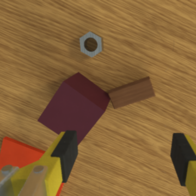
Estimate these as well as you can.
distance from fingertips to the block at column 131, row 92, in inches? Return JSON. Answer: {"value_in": 4.3}
